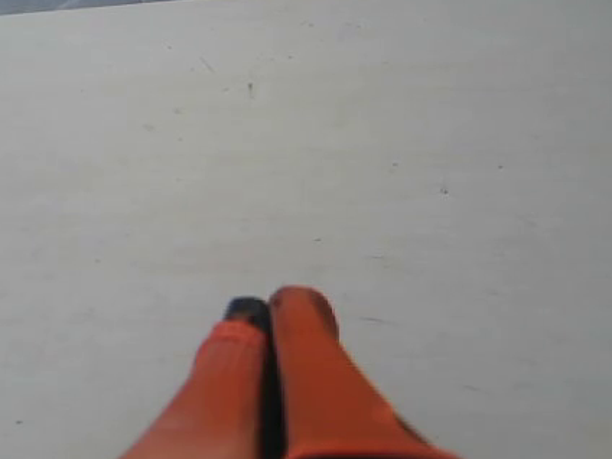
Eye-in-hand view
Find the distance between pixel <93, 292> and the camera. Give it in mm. 383 millimetres.
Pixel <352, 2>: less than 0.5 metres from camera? No.
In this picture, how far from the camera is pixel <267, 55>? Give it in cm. 57.2 centimetres.
